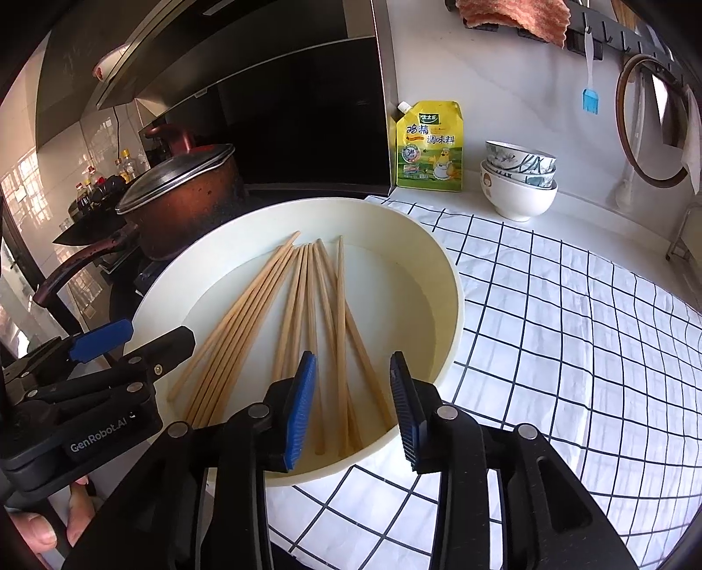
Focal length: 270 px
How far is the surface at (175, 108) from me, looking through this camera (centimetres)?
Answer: 48.1 centimetres
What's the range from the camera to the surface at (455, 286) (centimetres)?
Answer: 17.4 centimetres
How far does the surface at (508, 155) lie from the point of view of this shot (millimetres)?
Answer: 286 millimetres
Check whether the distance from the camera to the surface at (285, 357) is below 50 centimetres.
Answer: yes
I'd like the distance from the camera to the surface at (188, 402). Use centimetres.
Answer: 18.9 centimetres
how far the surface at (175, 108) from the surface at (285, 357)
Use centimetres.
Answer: 76.6 centimetres
